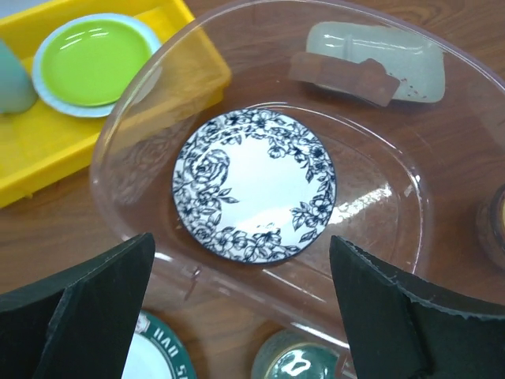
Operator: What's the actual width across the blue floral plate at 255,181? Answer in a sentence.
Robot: I'd say 21.3 cm.
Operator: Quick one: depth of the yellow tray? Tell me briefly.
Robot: 43.3 cm, roughly.
